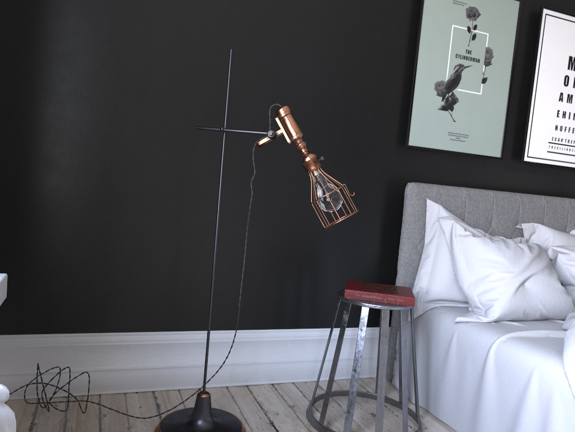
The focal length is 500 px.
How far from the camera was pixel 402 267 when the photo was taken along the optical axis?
3156 millimetres

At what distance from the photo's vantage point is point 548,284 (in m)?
2.75

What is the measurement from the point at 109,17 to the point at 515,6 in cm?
261

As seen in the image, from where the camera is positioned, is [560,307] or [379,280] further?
[379,280]

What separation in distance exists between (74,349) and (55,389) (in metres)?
0.22

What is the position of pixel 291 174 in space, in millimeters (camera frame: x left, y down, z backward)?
(-25, -306, -2978)

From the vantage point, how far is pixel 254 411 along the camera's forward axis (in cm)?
265

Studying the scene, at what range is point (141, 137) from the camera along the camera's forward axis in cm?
265

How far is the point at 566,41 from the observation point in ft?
11.6

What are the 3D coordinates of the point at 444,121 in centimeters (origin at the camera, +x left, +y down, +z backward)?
(-103, -68, -326)

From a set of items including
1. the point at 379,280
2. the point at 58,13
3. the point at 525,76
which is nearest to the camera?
the point at 58,13

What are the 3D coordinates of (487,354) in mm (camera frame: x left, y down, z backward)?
(-974, 625, -2424)

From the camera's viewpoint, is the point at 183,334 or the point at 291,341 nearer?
the point at 183,334

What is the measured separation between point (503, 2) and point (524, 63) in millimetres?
450

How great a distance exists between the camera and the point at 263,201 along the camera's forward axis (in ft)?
9.62

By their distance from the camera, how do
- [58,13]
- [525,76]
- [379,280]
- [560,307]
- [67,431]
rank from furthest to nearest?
1. [525,76]
2. [379,280]
3. [560,307]
4. [58,13]
5. [67,431]

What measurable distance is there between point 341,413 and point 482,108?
217 cm

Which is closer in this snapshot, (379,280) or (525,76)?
(379,280)

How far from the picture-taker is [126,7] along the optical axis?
256 centimetres

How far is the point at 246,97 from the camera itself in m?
2.83

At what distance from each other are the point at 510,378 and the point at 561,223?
1727 mm

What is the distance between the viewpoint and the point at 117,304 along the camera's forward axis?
2705mm

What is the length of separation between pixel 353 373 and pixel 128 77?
1892 mm
